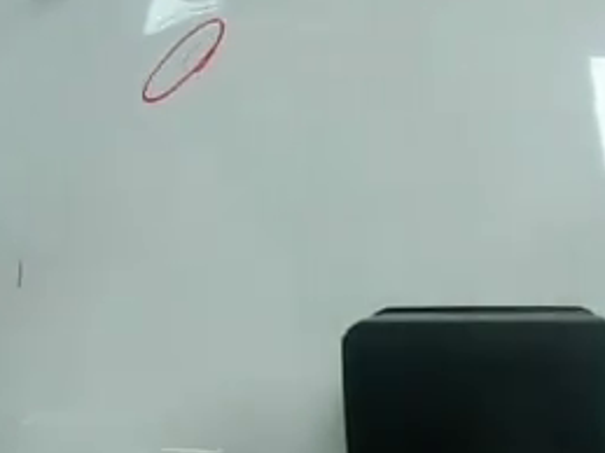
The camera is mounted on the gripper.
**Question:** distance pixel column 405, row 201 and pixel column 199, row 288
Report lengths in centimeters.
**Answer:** approximately 7.7 cm

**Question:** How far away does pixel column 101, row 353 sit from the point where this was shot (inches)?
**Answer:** approximately 7.3 in

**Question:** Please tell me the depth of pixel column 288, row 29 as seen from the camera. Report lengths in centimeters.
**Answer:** approximately 17.8 cm

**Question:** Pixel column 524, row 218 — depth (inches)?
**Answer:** approximately 5.3 in

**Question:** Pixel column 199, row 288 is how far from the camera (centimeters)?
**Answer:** approximately 17.1 cm

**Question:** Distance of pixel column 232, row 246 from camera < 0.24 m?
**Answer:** yes

